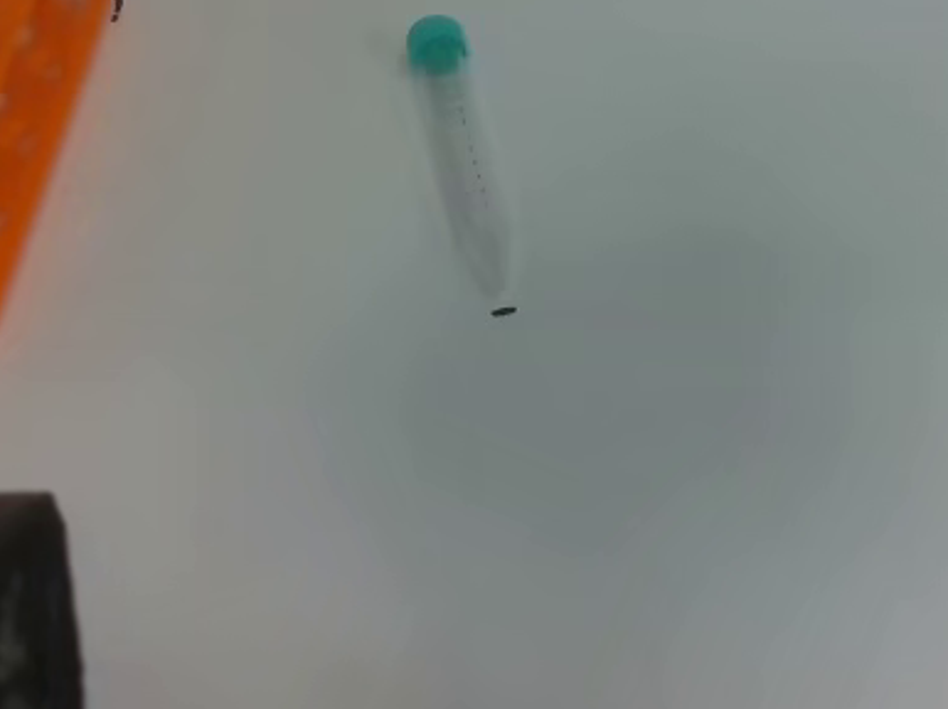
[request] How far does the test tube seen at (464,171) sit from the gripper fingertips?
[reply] 38.7 centimetres
